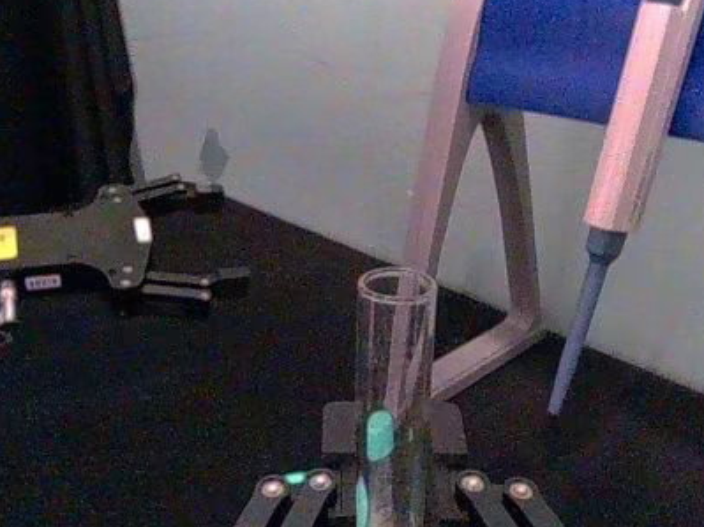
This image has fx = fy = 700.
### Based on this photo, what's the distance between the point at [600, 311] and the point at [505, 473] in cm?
Approximately 17.0 cm

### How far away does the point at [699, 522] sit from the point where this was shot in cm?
Approximately 37.4 cm

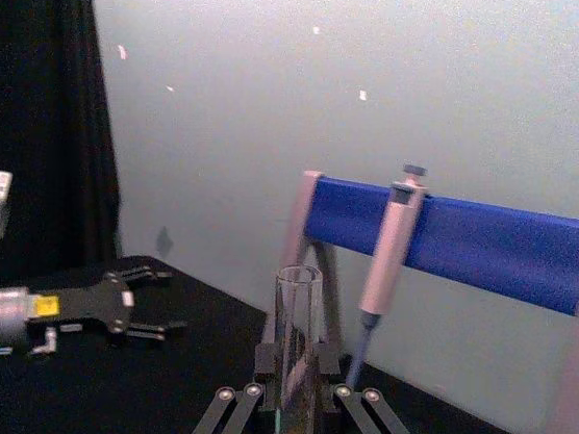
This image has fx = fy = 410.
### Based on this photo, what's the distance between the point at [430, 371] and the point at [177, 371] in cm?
Approximately 32.7 cm

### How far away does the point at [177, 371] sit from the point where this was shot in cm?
Approximately 53.2 cm

